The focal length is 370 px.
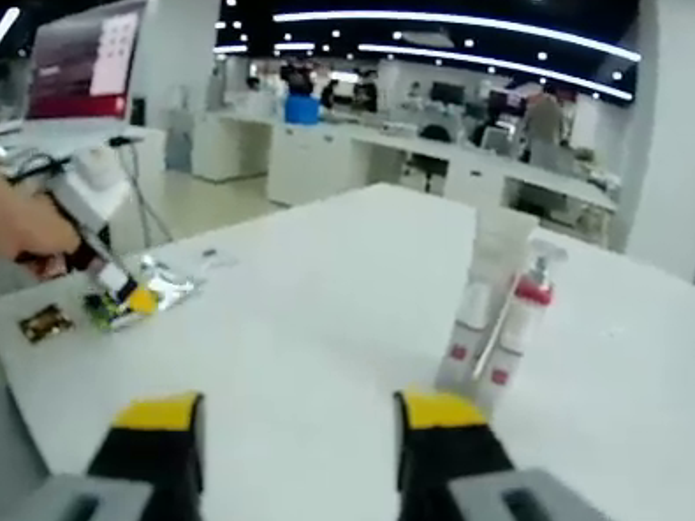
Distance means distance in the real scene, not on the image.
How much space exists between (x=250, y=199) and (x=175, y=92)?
1924 millimetres

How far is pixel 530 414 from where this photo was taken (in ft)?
1.077

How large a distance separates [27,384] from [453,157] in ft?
8.253

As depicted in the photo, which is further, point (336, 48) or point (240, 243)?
point (336, 48)

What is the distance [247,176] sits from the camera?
12.889 ft

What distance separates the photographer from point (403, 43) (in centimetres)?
502.8

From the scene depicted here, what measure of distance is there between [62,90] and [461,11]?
203.92 inches

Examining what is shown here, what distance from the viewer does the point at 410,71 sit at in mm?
5029

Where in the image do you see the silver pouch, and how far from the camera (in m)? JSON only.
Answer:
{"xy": [159, 284], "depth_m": 0.451}

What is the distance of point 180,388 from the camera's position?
0.302m

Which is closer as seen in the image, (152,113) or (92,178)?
(92,178)

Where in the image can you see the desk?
(651,393)

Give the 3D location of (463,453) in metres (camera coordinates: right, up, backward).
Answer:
(0.029, -0.047, -0.078)

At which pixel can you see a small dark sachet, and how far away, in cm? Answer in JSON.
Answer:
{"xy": [46, 324], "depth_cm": 31.6}

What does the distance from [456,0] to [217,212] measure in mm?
4090

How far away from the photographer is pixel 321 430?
29.1 cm

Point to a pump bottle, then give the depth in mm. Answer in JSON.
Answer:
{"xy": [535, 289], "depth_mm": 301}

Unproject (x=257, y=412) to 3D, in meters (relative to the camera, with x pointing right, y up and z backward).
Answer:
(-0.075, -0.135, -0.297)

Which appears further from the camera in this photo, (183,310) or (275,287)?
(275,287)

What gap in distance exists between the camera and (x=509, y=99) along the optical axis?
14.258 ft

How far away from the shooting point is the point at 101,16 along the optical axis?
17.47 inches
